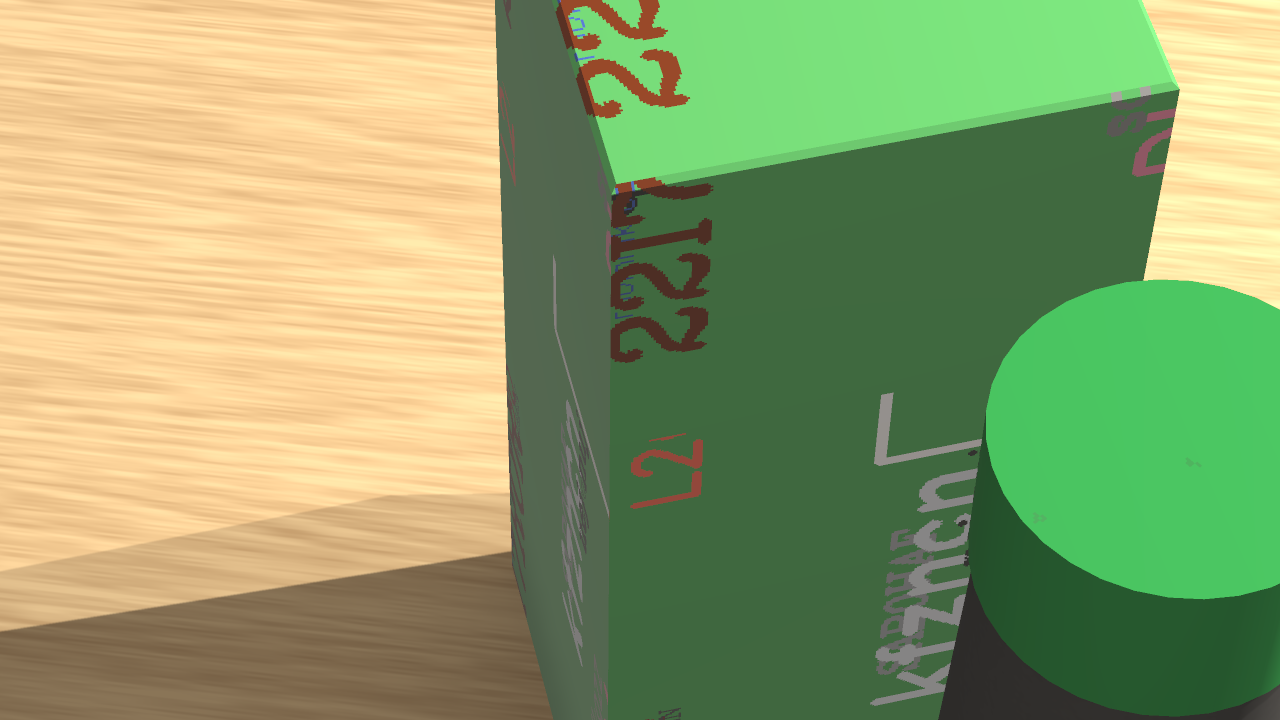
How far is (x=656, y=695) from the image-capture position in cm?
55.5

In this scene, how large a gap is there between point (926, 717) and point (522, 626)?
3.43 inches

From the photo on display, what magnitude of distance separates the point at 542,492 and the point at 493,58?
150 millimetres

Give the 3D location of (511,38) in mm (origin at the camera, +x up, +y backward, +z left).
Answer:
(44, -521, 17)

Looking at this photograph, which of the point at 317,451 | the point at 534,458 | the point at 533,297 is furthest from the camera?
the point at 317,451

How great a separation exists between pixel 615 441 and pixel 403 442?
0.165m

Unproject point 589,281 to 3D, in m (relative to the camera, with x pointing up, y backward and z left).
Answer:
(0.010, -0.491, 0.006)

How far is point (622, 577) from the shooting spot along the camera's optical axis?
0.528 metres

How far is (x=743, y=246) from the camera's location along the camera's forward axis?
473 millimetres

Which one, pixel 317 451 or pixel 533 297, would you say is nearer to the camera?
pixel 533 297

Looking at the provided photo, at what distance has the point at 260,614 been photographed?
25.20 inches

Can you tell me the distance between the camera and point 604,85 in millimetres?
468

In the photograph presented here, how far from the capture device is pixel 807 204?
1.541 feet

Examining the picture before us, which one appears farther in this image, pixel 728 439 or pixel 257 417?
pixel 257 417

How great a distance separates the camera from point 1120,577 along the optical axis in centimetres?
28.8

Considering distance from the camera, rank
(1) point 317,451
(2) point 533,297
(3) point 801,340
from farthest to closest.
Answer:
(1) point 317,451
(2) point 533,297
(3) point 801,340

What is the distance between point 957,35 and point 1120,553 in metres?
0.192

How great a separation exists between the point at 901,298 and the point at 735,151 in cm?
4.0

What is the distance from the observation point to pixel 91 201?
691mm

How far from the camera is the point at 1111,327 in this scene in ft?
0.989

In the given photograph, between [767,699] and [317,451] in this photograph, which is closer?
[767,699]

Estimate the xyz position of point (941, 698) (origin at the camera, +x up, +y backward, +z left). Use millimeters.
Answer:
(-51, -576, -45)

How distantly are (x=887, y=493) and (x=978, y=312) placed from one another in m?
0.040
